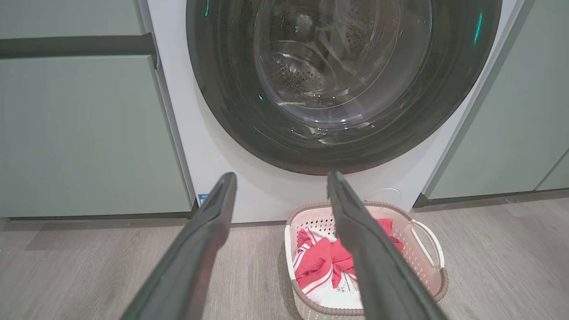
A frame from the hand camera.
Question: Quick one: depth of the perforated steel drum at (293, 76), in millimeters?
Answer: 448 mm.

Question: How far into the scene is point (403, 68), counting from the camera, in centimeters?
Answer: 44.0 cm.

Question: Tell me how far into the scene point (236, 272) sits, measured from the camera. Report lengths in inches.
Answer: 23.2 in.

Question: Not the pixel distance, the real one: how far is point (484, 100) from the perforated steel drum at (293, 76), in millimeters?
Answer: 423 mm.

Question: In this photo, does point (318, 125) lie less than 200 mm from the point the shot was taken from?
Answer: No.

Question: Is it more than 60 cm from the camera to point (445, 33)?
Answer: No.

